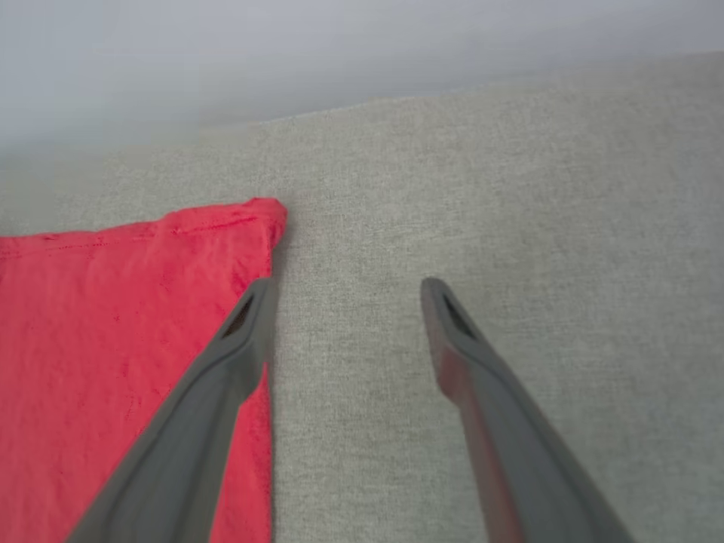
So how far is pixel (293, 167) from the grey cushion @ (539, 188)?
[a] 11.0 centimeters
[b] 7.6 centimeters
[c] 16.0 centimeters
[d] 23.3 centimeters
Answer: c
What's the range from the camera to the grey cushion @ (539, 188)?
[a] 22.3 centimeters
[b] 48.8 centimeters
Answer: a
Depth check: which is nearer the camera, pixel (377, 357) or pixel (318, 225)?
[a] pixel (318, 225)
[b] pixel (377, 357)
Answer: b
